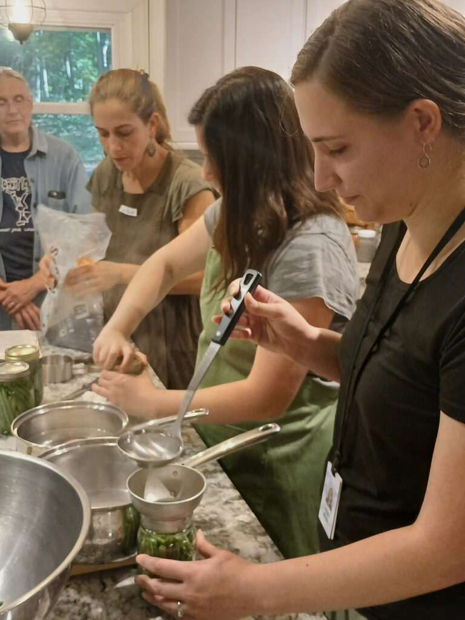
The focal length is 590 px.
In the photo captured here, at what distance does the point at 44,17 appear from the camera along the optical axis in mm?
1589

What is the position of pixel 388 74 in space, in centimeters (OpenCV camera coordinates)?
(17, -25, 64)

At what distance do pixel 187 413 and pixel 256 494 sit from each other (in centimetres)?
38

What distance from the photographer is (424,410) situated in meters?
0.68

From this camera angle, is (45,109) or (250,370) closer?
(250,370)

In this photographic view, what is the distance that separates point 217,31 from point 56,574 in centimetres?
160

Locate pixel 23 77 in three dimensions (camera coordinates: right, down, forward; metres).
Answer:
(-0.58, -0.64, 1.63)

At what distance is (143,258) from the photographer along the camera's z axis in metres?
1.80

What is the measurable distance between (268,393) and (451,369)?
599 mm

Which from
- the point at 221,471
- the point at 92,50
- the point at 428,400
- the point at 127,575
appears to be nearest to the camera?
the point at 428,400

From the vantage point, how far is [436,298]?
660mm

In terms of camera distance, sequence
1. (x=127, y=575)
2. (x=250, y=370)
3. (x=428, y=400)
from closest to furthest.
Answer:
(x=428, y=400) → (x=127, y=575) → (x=250, y=370)

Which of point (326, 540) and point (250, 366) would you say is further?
point (250, 366)

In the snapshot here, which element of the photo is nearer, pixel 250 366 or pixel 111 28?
pixel 250 366

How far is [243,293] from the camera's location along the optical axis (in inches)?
36.6

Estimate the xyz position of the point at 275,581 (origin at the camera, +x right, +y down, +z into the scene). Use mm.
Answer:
(49, 311, 677)

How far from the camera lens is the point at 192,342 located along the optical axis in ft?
6.03

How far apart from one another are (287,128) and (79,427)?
713 mm

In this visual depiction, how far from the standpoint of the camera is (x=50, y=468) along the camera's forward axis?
0.76 m

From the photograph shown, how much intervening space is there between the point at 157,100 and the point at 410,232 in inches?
46.4

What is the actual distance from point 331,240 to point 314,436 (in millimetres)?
431

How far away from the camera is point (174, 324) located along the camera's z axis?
180 centimetres

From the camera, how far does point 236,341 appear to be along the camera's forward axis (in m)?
1.35
